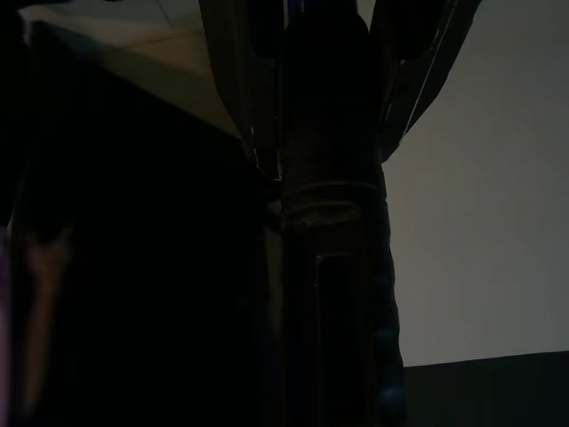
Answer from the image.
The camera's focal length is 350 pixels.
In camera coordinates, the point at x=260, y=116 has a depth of 2.9 in.
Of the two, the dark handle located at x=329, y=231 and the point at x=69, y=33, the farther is the point at x=69, y=33.
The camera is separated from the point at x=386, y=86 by 2.9 in.
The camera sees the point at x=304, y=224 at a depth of 2.6 in.
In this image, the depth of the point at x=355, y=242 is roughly 2.5 in.
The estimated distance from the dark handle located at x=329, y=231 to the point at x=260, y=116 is 1.1 in.
